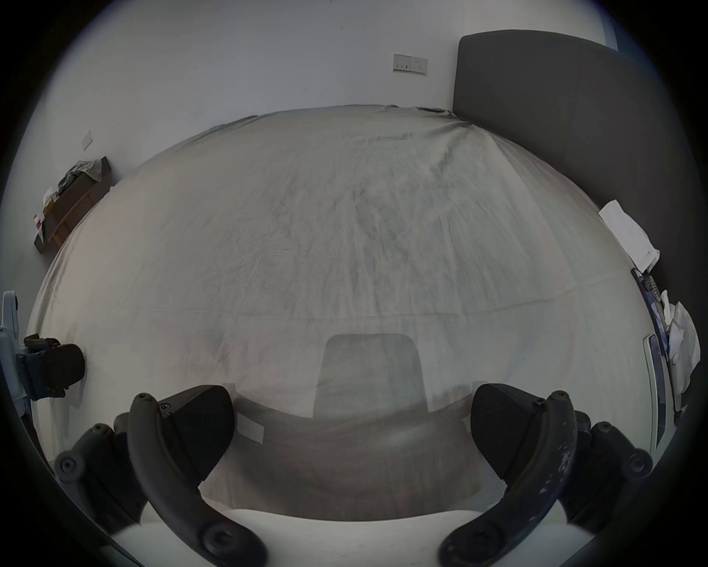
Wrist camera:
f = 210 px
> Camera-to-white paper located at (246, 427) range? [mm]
61
